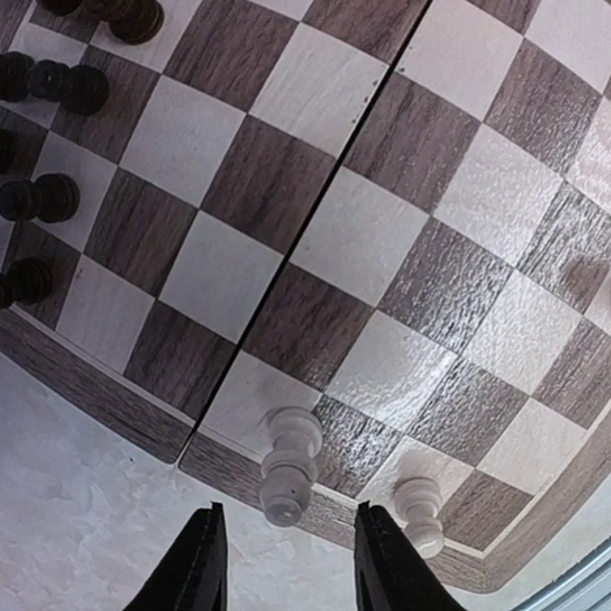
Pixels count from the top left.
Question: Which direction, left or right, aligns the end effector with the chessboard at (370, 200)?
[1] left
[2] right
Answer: [2] right

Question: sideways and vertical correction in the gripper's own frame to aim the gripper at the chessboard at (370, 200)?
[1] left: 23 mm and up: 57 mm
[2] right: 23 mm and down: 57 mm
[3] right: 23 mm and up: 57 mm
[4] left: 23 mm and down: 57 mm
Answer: [3] right: 23 mm and up: 57 mm

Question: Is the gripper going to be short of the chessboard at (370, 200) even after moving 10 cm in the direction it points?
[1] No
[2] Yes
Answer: [1] No

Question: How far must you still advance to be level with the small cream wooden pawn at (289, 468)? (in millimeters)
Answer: 18 mm

